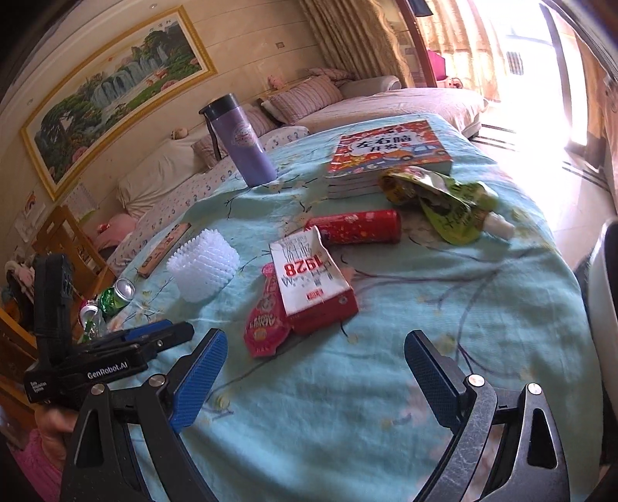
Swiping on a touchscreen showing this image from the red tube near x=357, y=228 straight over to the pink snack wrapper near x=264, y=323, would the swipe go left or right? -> Left.
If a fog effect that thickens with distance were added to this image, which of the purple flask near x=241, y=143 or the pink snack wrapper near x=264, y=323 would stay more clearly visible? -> The pink snack wrapper.
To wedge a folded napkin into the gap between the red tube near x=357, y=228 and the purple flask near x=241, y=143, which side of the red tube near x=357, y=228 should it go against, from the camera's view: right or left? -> Left.
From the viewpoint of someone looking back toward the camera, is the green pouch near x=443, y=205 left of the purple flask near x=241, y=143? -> Yes.
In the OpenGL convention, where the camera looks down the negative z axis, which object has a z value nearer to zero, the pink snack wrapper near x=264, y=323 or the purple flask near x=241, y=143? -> The pink snack wrapper.
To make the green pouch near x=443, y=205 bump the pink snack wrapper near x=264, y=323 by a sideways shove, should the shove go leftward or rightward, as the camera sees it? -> Leftward.
